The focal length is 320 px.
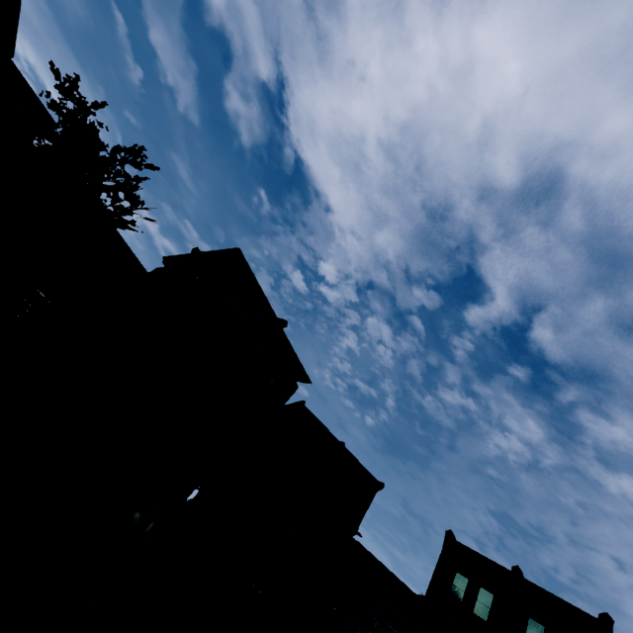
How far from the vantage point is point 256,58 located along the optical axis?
77.9 meters

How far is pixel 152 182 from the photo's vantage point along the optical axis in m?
77.2

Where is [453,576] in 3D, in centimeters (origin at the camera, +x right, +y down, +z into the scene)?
(1107, 2098, 2558)

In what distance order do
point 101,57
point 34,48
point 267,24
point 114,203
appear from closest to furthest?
point 114,203 → point 34,48 → point 101,57 → point 267,24

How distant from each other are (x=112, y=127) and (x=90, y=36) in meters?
15.9

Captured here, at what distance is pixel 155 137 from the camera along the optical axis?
75.1m

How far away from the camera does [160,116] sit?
243 ft

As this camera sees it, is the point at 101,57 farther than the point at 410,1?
No

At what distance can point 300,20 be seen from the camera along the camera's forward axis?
77.3 meters

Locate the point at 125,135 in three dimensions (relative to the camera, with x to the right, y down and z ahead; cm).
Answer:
(-4339, -4114, 7175)

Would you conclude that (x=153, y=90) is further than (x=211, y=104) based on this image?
No

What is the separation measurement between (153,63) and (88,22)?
39.4ft

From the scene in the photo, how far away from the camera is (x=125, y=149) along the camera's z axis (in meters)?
8.58

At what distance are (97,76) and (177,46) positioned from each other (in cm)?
1857

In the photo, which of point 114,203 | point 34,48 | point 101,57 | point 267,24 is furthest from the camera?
point 267,24

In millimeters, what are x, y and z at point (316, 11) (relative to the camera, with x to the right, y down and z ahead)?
(121, -74655, 77438)

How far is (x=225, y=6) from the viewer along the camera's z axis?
71688mm

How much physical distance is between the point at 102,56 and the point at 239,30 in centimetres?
3090

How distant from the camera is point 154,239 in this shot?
79.6m

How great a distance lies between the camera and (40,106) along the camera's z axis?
35.5 feet

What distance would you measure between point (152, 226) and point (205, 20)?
156ft

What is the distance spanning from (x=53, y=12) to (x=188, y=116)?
26.6 meters
